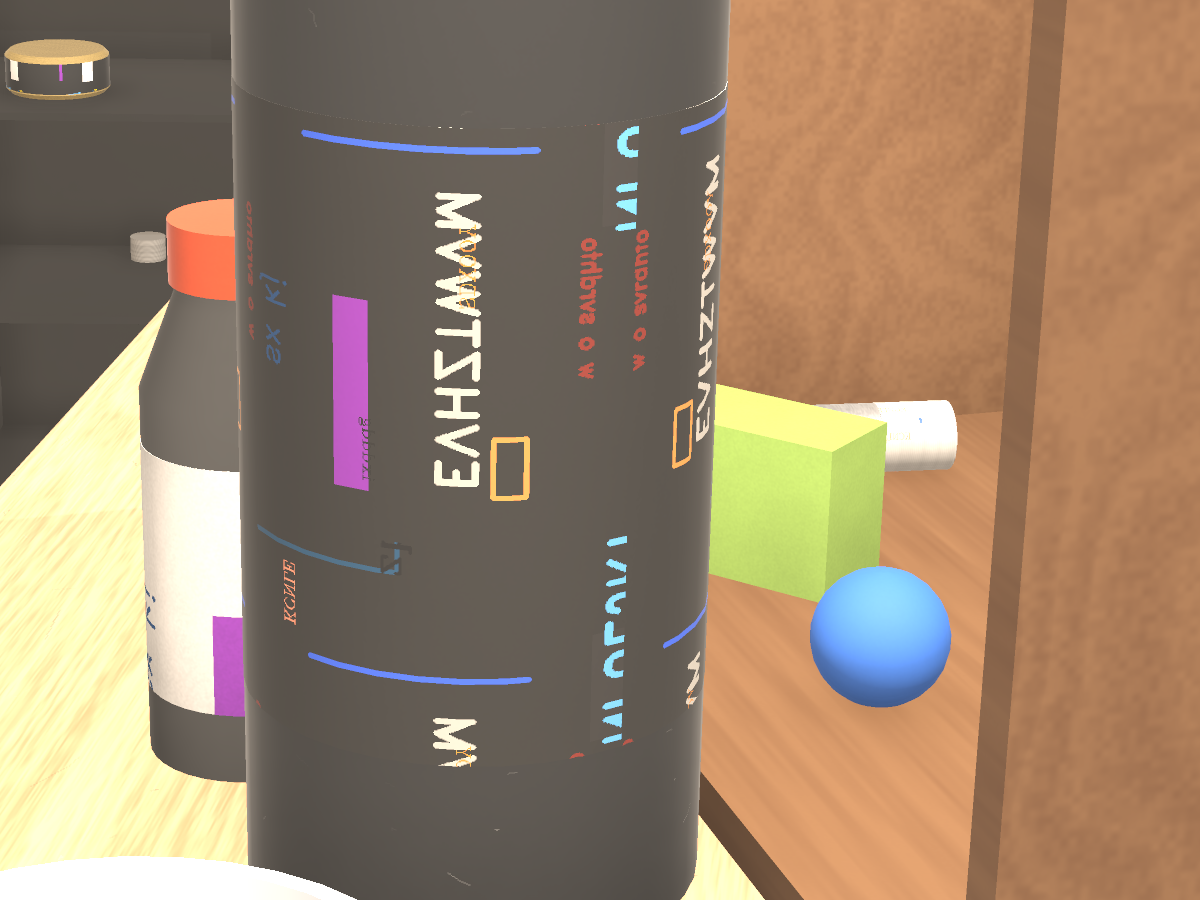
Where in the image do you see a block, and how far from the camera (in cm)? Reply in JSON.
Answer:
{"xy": [793, 493], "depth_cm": 64.1}

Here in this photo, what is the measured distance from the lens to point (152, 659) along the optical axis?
22.63 inches

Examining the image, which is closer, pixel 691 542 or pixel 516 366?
pixel 516 366

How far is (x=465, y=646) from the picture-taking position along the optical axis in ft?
1.583

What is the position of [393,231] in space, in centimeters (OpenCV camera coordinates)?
(-3.4, -3.6, 46.0)

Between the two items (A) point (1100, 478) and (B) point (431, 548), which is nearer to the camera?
(A) point (1100, 478)

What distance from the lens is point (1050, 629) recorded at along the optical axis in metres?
0.416

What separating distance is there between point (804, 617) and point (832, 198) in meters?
0.152

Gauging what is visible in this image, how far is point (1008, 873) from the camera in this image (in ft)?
1.406

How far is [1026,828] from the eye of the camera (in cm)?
42.7

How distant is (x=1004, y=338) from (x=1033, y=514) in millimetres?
371

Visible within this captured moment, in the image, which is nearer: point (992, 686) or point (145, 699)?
point (992, 686)

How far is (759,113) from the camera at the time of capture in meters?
0.729

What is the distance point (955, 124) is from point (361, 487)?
0.318m

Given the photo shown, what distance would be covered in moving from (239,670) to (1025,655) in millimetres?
201

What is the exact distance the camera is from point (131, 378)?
823 mm

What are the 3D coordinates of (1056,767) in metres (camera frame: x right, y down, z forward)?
(0.070, 0.049, 0.425)

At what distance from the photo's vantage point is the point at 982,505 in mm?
709
